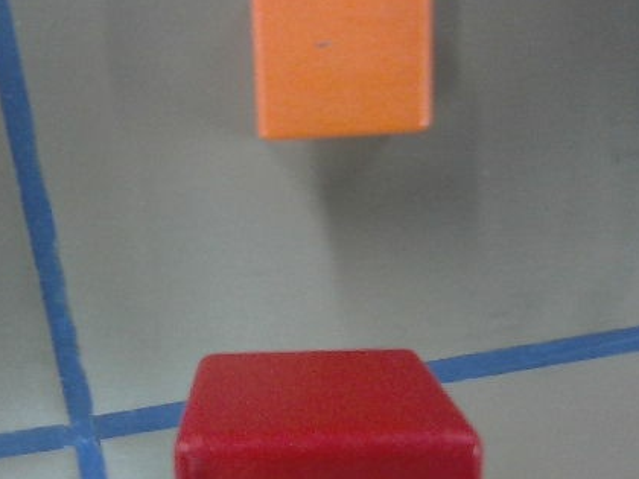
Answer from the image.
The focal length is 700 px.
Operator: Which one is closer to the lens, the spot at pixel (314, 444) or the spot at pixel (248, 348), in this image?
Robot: the spot at pixel (314, 444)
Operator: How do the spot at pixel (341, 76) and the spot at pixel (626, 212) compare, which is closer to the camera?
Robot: the spot at pixel (341, 76)
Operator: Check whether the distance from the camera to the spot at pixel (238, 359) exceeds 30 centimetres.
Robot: nope
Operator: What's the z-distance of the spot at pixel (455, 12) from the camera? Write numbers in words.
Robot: twenty-five centimetres
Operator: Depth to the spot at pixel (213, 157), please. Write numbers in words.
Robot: twenty-five centimetres
